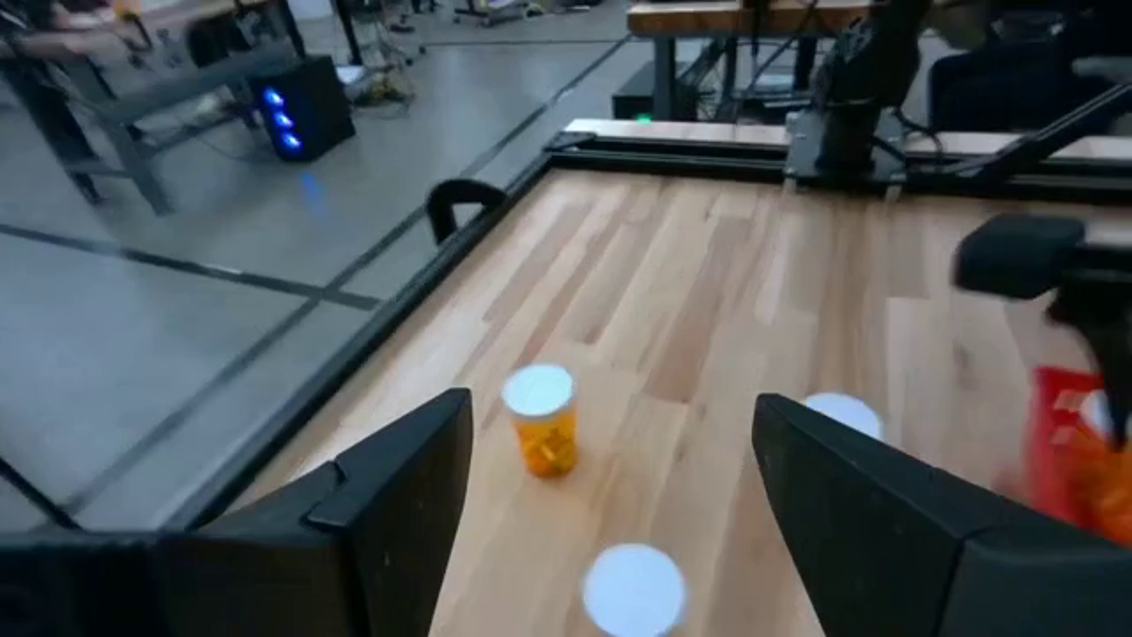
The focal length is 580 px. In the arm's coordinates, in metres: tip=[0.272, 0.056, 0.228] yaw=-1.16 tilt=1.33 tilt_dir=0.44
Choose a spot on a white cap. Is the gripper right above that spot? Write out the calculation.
White cap: pixel (634, 593)
Where the gripper would land: below the picture
Error right in the picture ≈ 0.001 m
Error up in the picture ≈ 0.061 m
Picture right, in the arm's axes = (cos(yaw), sin(yaw)) = (cos(-1.16), sin(-1.16)) = (0.399, -0.917)
Picture up, in the arm's axes = (-sin(yaw), cos(yaw)) = (0.917, 0.399)
Move = error right · picture right + error up · picture up = 0.001 · (0.399, -0.917) + 0.061 · (0.917, 0.399) = (0.056, 0.023) m
New position = tip + move = (0.272, 0.056) + (0.056, 0.023) = (0.328, 0.079) m
Distance to move = √(0.056² + 0.023²) = 0.061 m
Lined up (within 0.02 m)? 0.061 ≥ 0.02, so no
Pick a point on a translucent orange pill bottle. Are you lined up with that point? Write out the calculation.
Translucent orange pill bottle: pixel (540, 386)
Where the gripper would land: below the picture
Error right in the picture ≈ -0.045 m
Error up in the picture ≈ 0.193 m
Picture right, in the arm's axes = (cos(yaw), sin(yaw)) = (cos(-1.16), sin(-1.16)) = (0.399, -0.917)
Picture up, in the arm's axes = (-sin(yaw), cos(yaw)) = (0.917, 0.399)
Move = error right · picture right + error up · picture up = -0.045 · (0.399, -0.917) + 0.193 · (0.917, 0.399) = (0.159, 0.118) m
New position = tip + move = (0.272, 0.056) + (0.159, 0.118) = (0.431, 0.174) m
Distance to move = √(0.159² + 0.118²) = 0.198 m
Lined up (within 0.02 m)? 0.198 ≥ 0.02, so no
